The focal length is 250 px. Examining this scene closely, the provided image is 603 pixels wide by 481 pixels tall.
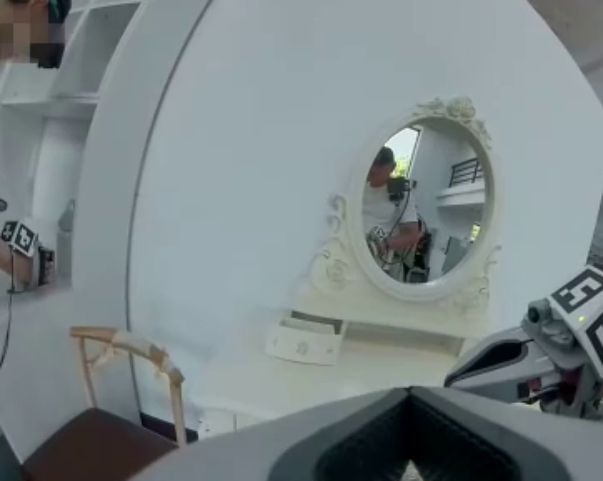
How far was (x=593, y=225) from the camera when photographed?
71.5 cm

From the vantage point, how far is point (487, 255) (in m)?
0.803

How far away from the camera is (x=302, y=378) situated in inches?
22.08

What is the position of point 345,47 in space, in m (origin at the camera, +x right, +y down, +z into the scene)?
(0.107, -0.718, 0.831)

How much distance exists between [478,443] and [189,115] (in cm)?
113.3

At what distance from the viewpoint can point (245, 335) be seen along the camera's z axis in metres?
0.725

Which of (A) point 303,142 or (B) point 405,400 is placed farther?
(A) point 303,142

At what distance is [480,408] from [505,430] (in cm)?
2.1

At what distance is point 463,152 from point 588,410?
0.965m

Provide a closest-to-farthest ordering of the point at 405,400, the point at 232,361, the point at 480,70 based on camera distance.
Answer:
the point at 405,400
the point at 232,361
the point at 480,70

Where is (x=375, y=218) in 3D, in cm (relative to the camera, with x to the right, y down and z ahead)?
(25.6, -8.1, 87.0)

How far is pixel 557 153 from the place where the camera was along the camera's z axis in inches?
28.77

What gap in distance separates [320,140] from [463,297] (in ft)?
2.662

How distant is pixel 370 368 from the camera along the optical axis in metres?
0.626

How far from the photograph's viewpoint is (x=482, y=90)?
76.6cm

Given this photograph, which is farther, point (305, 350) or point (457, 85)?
point (457, 85)

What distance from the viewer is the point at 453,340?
2.460 ft

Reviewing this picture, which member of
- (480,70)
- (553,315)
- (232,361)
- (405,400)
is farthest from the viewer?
(480,70)

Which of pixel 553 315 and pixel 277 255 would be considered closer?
pixel 553 315

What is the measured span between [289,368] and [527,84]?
1.435m

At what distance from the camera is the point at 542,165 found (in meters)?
0.750

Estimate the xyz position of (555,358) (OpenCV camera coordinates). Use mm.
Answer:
(219, 106, 130)

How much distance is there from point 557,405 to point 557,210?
114.4 cm
